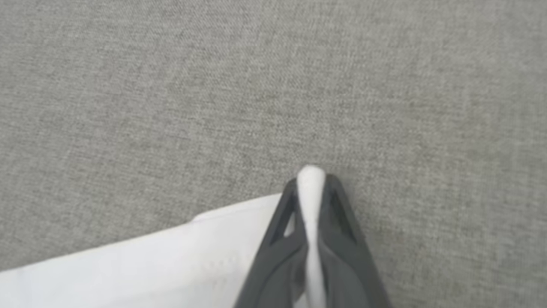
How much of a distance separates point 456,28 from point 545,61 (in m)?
0.027

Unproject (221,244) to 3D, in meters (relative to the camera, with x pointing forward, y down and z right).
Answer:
(0.107, 0.025, -0.014)

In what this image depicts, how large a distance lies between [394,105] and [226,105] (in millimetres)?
55

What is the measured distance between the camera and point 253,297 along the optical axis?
0.220ft

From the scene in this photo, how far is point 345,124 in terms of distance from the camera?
112 millimetres

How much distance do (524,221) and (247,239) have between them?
0.072 metres

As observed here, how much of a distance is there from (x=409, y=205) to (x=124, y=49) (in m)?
0.122

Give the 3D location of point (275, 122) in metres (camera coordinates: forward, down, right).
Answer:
(0.119, -0.010, 0.001)

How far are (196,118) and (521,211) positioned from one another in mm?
101

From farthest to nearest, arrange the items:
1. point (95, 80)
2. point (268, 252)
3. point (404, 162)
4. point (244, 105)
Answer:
point (95, 80)
point (244, 105)
point (404, 162)
point (268, 252)

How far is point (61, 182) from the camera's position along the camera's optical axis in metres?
0.139

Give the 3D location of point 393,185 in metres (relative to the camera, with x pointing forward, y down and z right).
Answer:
(0.102, 0.009, 0.033)

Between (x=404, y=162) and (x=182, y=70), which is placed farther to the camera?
(x=182, y=70)

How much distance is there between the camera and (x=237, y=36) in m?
0.135

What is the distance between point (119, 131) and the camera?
138 millimetres

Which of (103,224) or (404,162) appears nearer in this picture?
(404,162)

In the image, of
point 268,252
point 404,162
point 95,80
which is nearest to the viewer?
point 268,252

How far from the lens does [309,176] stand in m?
0.094

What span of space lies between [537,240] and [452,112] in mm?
39

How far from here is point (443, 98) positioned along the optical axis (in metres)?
0.104

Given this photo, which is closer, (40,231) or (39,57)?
(40,231)

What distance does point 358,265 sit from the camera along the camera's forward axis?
2.82 inches

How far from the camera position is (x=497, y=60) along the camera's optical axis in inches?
4.01
